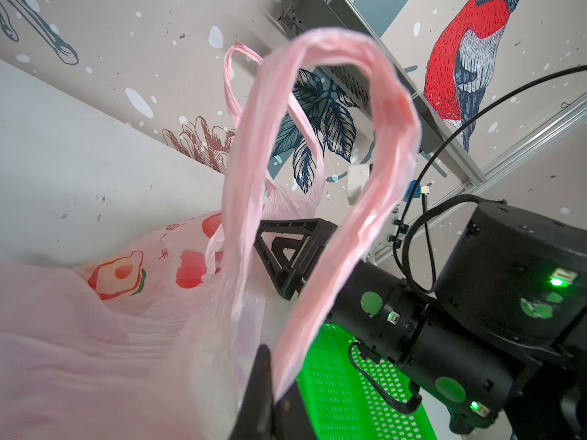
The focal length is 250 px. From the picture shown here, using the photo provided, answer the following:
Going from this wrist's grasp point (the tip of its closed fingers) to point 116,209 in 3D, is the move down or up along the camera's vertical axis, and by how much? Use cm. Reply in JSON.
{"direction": "up", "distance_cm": 6.4}

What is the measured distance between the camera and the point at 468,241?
0.491 ft

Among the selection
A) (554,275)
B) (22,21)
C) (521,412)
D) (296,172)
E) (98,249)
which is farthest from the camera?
(296,172)

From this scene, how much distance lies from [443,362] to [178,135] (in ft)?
1.971

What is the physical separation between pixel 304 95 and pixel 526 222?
1.716 ft

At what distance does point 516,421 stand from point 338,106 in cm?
58.8

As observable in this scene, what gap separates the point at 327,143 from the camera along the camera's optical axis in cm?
67.9

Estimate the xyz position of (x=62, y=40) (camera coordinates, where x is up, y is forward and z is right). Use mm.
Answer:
(300, 393, -413)

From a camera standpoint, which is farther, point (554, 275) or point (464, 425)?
point (464, 425)

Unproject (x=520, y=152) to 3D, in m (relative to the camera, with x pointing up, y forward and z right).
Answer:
(0.188, 0.797, 0.661)

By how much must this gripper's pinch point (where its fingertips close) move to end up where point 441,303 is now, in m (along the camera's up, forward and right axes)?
(0.001, 0.066, 0.099)

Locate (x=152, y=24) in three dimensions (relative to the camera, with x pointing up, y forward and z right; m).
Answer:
(0.333, 0.416, -0.257)

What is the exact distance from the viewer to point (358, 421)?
0.442 m

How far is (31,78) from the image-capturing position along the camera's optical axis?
0.393m

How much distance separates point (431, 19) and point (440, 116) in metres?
0.230

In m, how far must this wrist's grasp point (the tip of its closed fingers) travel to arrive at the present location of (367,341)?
0.117

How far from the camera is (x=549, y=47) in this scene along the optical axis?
634 millimetres

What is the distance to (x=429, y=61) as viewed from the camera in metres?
0.597

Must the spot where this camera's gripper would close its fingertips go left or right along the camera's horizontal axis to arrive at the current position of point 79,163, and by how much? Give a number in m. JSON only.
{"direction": "left", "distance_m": 0.341}

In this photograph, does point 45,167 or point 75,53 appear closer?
point 45,167

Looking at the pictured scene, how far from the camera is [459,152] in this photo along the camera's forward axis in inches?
28.84

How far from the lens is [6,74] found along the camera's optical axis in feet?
1.196

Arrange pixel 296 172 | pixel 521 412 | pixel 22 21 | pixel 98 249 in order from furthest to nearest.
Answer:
pixel 296 172, pixel 22 21, pixel 98 249, pixel 521 412

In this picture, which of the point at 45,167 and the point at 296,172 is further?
the point at 296,172

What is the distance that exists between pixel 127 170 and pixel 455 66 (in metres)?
0.754

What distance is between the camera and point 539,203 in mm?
742

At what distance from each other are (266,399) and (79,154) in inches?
19.28
